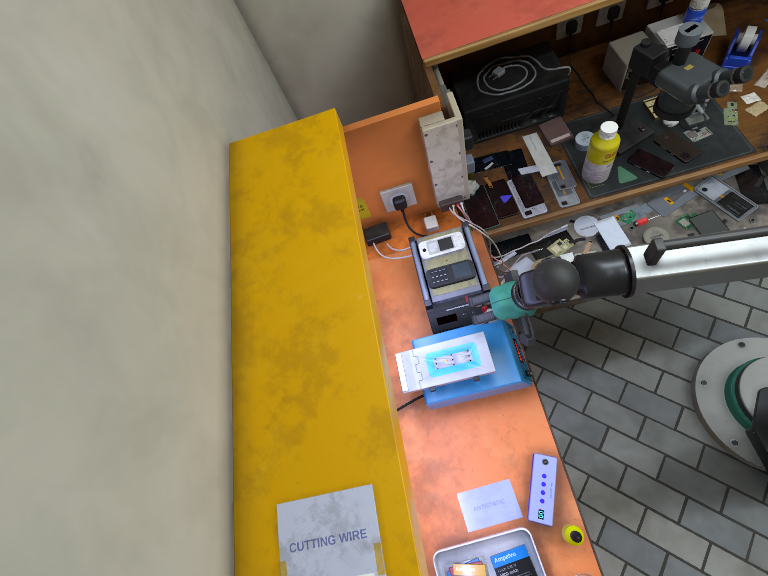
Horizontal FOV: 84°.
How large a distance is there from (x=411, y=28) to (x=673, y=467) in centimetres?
169.4

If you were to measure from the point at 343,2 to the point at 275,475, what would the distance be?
128.3 cm

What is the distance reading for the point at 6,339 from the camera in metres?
0.341

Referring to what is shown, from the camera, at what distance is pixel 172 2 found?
80.6 centimetres

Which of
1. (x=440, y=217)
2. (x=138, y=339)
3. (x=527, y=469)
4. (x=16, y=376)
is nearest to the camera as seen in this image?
(x=16, y=376)

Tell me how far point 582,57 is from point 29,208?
5.489 ft

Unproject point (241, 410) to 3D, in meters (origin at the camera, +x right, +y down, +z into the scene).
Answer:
(-0.208, 0.179, 0.622)

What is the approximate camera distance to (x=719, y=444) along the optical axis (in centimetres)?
153.3

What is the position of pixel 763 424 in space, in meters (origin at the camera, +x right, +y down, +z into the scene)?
(1.253, 0.451, 1.408)

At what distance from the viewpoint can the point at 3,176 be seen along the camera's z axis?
0.376 m

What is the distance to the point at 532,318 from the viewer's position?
189.5 centimetres

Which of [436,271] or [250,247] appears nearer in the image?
[250,247]

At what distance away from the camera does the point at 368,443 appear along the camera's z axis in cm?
56.0

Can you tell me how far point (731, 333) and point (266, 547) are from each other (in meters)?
1.910

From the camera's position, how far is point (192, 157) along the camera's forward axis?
2.360ft

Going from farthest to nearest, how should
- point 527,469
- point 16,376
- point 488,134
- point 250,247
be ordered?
point 488,134 → point 527,469 → point 250,247 → point 16,376

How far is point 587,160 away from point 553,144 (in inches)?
6.75

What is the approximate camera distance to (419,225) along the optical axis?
3.823 ft

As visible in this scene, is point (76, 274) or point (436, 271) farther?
point (436, 271)

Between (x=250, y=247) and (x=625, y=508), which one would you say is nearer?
(x=250, y=247)

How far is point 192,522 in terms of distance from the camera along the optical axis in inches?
19.21

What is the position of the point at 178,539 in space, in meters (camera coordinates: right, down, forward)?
(-0.222, 0.272, 0.460)

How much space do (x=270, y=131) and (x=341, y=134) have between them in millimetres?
150
